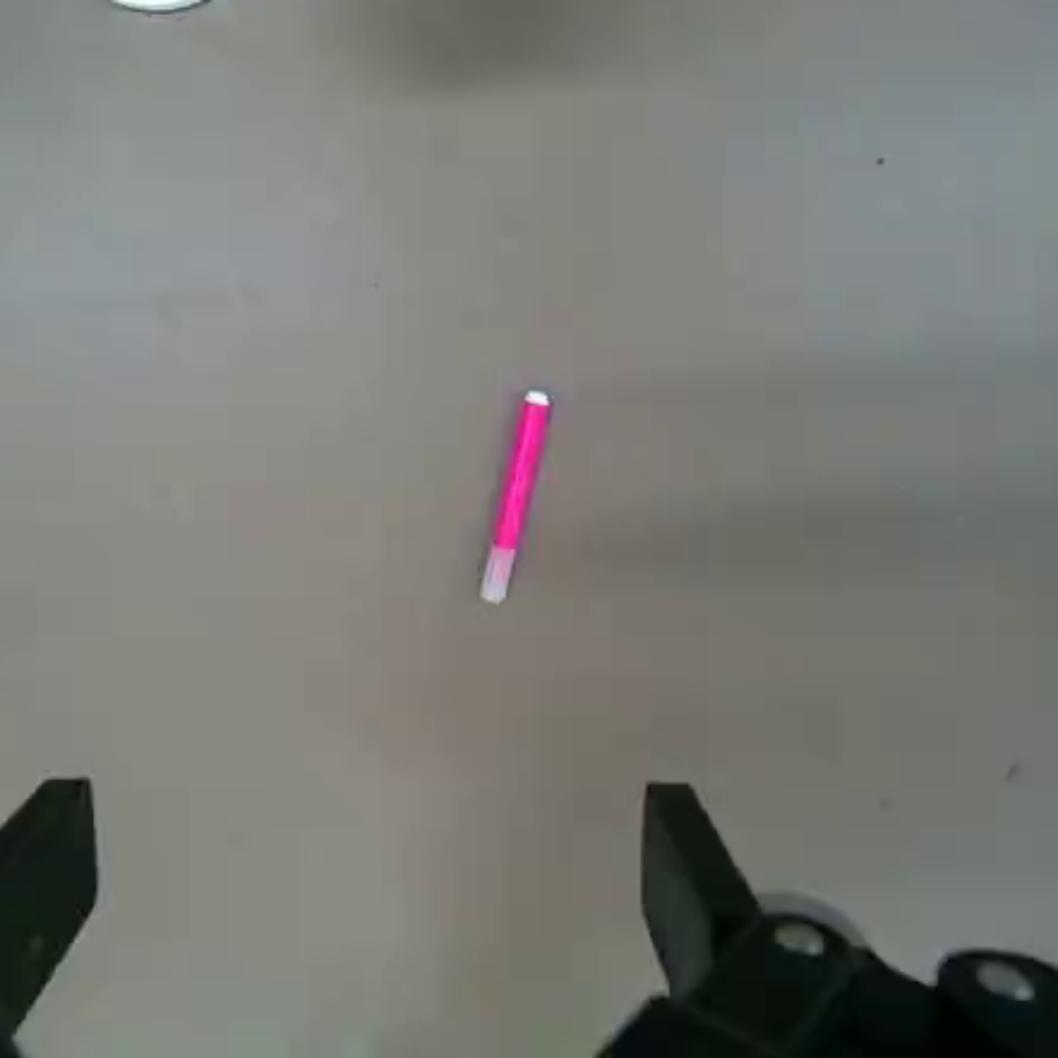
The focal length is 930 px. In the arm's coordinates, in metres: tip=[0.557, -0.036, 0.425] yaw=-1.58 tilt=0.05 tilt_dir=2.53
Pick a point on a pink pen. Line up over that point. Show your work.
Pink pen: at (512, 495)
Where the gripper would land: (440, 464)
Error right in the picture ≈ 0.043 m
Error up in the picture ≈ -0.018 m
Picture right, in the arm's axes = (cos(yaw), sin(yaw)) = (cos(-1.58), sin(-1.58)) = (-0.009, -1.000)
Picture up, in the arm's axes = (-sin(yaw), cos(yaw)) = (1.000, -0.009)
Move = error right * picture right + error up * picture up = 0.043 * (-0.009, -1.000) + (-0.018) * (1.000, -0.009) = (-0.018, -0.043) m
Goal = tip + move = (0.557, -0.036) + (-0.018, -0.043) = (0.539, -0.079) m
Distance to move = sqrt((-0.018)^2 + (-0.043)^2) = 0.047 m
Lined up before moving (within 0.02 m)? 0.047 >= 0.02, so no
